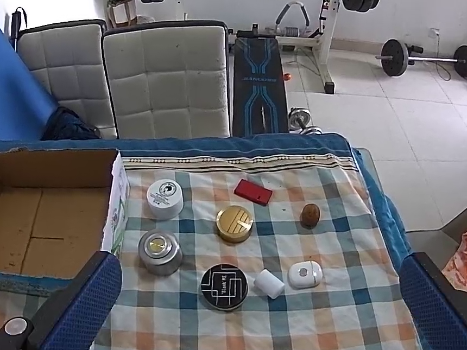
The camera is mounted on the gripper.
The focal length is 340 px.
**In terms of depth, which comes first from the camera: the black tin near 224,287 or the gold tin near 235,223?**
The black tin.

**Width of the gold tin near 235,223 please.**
2.6 inches.

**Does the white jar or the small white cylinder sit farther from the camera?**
The white jar.

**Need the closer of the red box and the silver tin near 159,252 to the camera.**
The silver tin.

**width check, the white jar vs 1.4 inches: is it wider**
Yes.

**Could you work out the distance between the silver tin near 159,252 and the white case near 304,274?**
9.5 inches.

